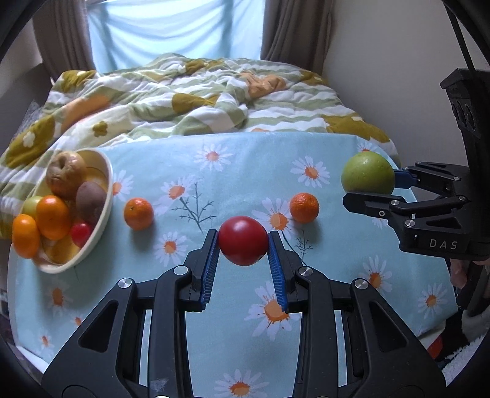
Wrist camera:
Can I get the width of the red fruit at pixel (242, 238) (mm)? Approx. 29mm
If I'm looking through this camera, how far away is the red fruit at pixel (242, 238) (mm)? Approx. 108mm
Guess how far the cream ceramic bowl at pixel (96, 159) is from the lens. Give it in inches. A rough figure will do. Approx. 9in
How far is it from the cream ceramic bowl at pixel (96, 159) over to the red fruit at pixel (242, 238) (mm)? Approx. 265mm
